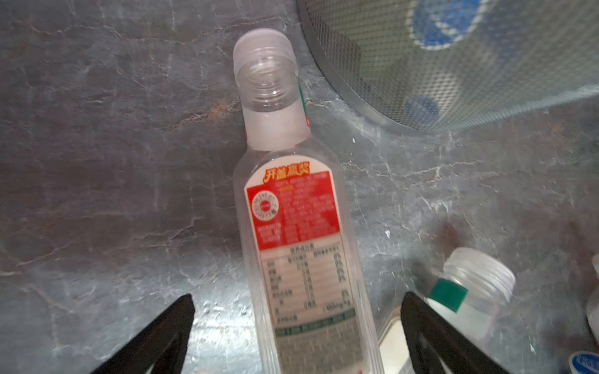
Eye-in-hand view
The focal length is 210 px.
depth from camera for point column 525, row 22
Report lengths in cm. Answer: 8.0cm
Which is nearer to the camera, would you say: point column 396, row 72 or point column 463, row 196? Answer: point column 396, row 72
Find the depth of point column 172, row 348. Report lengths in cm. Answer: 8.2cm
